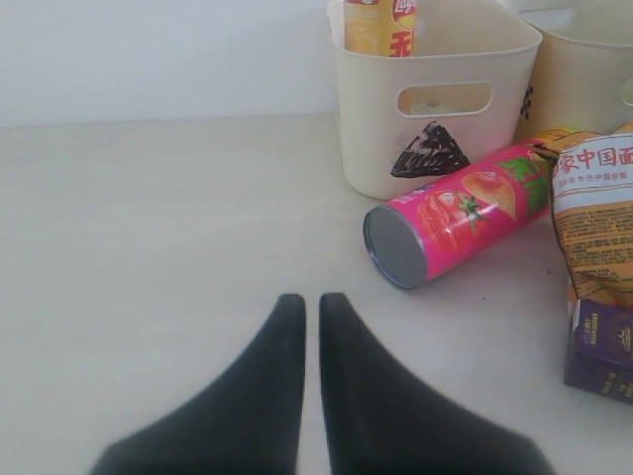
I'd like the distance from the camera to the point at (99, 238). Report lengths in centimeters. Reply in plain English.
The scene depth at the point at (99, 238) is 45.8 cm.
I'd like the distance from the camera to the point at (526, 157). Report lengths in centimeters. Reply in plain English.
The scene depth at the point at (526, 157) is 38.7 cm.
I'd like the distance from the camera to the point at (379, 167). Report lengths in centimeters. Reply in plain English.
The scene depth at the point at (379, 167) is 46.4 cm.
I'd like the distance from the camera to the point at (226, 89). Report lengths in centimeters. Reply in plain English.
The scene depth at the point at (226, 89) is 65.1 cm.
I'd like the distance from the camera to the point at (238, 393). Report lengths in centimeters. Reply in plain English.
The scene depth at the point at (238, 393) is 7.3 cm.
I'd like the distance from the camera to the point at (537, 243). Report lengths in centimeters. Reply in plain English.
The scene depth at the point at (537, 243) is 44.1 cm.
